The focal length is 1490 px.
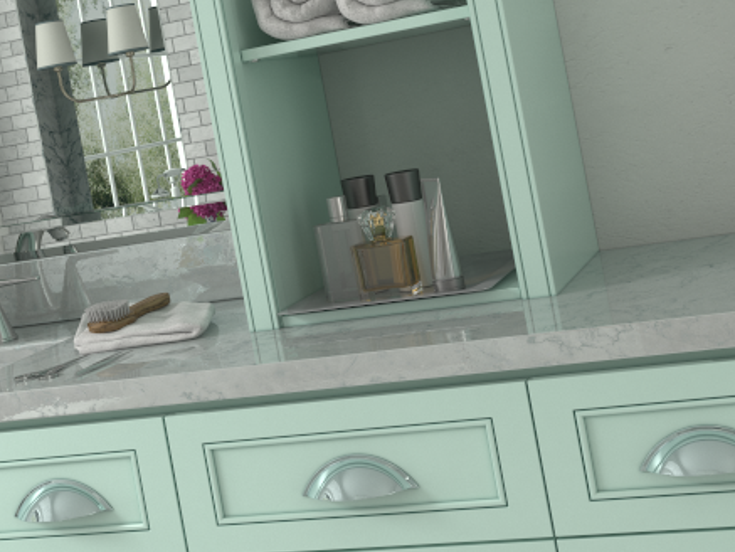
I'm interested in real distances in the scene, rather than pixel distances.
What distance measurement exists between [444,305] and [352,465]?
0.35 m

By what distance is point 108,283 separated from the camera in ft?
9.74

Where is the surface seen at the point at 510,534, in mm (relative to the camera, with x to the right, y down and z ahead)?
(186, 339, 2064)

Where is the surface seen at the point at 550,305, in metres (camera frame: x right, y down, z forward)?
(0.26, 0.04, 2.20)

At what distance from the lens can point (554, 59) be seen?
101 inches

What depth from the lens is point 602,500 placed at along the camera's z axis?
6.63ft

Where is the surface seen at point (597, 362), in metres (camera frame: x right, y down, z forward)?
(0.30, 0.11, 2.03)

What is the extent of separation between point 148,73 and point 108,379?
87 centimetres

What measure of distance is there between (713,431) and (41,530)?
1000mm

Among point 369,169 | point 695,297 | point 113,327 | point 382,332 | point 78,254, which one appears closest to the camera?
point 695,297

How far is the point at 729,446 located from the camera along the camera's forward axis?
1.94 m

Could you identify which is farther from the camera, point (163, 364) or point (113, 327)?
point (113, 327)

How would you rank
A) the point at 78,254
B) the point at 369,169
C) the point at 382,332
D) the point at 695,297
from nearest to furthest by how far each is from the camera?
the point at 695,297, the point at 382,332, the point at 369,169, the point at 78,254

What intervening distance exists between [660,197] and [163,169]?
0.94 metres

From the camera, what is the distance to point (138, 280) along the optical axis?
2947 millimetres

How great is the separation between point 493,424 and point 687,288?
1.14 ft

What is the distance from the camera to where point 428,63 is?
2722mm

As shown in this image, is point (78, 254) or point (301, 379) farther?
point (78, 254)

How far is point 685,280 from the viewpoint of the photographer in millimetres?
2224

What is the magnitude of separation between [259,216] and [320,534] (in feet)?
1.75

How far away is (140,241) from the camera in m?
2.93

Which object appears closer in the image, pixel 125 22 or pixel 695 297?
pixel 695 297

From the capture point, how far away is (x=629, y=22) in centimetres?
261
